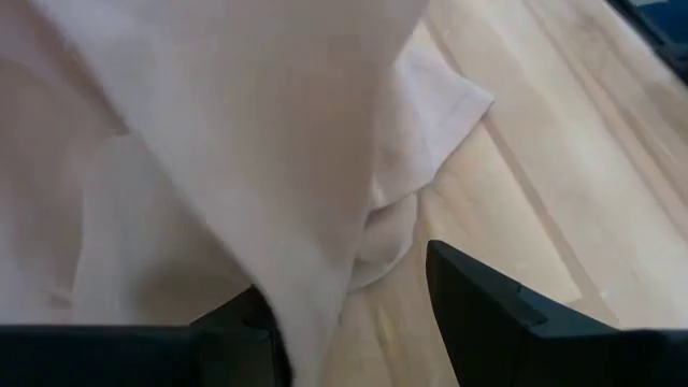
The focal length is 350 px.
Checking: how far is the point at [527, 85] from the point at [330, 364]?
A. 6.4cm
B. 17.7cm
C. 10.6cm
D. 3.8cm
-> B.
Give me the direct distance from the point at [569, 103] to the point at [572, 161].
A. 4.0cm
B. 0.9cm
C. 1.9cm
D. 8.4cm
-> A.
Please give distance of the point at [439, 128] from the point at [625, 117].
A. 17.6cm
B. 11.0cm
-> B.
i need the depth for the point at [527, 85]
A. 19.4cm
B. 13.1cm
C. 6.0cm
D. 8.9cm
-> A.
Okay, the point at [569, 103] versus the point at [560, 195]: which one's closer to the camera?
A. the point at [560, 195]
B. the point at [569, 103]
-> A.
Is the point at [330, 364] out past 30cm from the camera?
A. Yes
B. No
-> B.
What's the depth of the point at [625, 117] in this frame?
A. 6.0cm
B. 10.6cm
C. 3.3cm
D. 19.0cm
-> D.
